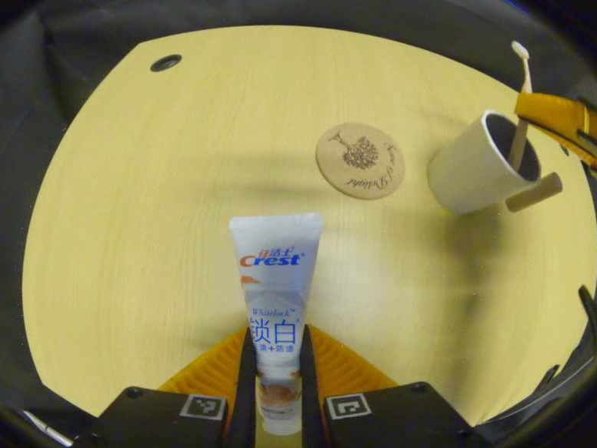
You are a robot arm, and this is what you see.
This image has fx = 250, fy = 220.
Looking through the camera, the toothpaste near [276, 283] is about 3.4 inches away.
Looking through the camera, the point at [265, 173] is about 7.5 inches away.
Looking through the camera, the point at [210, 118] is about 7.9 inches away.
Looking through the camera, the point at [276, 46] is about 9.0 inches away.
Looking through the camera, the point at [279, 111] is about 8.1 inches away.
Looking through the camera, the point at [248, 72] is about 8.5 inches away.
